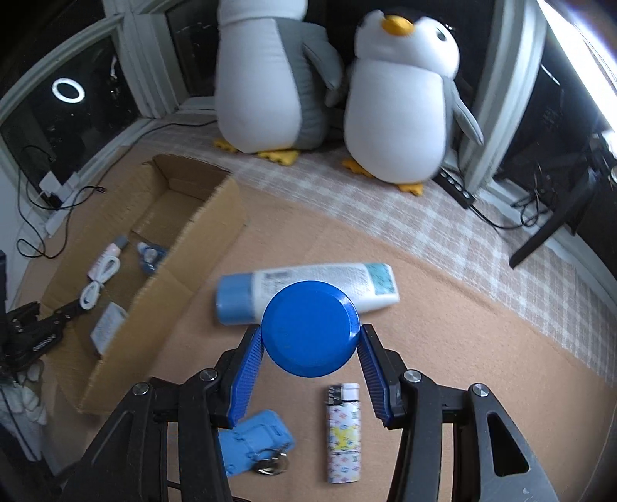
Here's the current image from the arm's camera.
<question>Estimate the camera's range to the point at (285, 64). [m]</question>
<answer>0.193</answer>
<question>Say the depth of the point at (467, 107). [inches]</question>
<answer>8.1</answer>
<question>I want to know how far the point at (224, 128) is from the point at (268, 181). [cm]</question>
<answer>11.9</answer>
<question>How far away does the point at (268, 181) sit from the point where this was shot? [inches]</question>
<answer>11.0</answer>
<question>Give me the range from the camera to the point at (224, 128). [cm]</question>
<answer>28.5</answer>
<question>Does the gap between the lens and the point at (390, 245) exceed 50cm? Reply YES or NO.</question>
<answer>NO.</answer>
